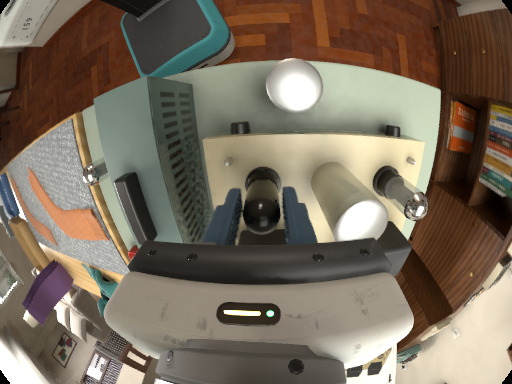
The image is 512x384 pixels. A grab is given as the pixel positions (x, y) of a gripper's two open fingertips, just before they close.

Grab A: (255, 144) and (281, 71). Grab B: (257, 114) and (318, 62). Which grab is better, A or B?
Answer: B

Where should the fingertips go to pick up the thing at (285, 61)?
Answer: [[268, 60], [311, 117]]

